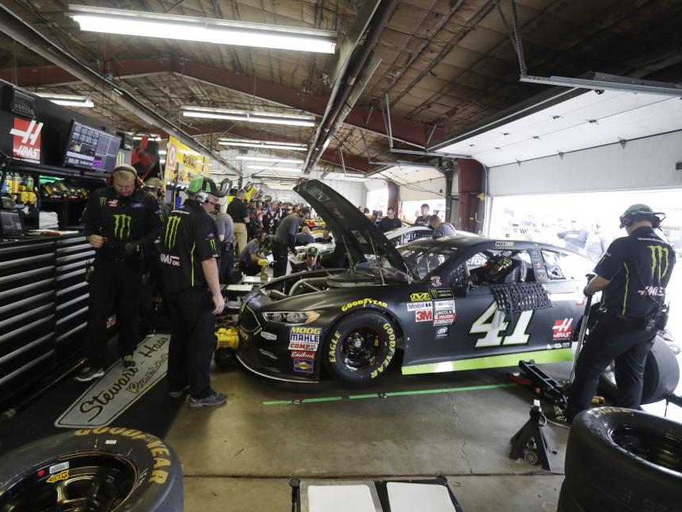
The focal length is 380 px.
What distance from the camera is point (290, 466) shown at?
240 cm

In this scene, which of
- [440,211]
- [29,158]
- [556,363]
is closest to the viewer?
[29,158]

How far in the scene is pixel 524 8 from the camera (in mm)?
4348

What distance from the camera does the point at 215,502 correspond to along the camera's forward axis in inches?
80.8

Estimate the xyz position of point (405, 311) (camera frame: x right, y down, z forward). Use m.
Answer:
(0.57, 0.50, 3.40)

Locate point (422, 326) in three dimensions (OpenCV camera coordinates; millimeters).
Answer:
(732, 638, 3439)

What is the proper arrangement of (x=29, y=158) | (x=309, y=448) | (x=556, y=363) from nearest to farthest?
(x=309, y=448), (x=29, y=158), (x=556, y=363)

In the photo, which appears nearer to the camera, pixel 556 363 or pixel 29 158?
pixel 29 158

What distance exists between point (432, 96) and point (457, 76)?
1232 millimetres

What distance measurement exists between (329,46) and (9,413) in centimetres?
454

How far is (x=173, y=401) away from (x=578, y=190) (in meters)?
7.47

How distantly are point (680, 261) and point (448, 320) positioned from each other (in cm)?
472

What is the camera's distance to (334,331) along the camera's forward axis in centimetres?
324

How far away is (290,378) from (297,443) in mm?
656

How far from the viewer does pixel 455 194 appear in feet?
39.5

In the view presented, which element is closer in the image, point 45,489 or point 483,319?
point 45,489

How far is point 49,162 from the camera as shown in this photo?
3503 millimetres

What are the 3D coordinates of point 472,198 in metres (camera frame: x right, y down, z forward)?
(3.70, -1.64, 10.85)

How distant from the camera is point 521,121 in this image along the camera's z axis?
5.96 metres

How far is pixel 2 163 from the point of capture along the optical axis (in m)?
2.80

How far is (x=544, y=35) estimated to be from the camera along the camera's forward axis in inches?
191

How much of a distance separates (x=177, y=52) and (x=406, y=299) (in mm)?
7533

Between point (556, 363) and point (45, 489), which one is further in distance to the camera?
point (556, 363)
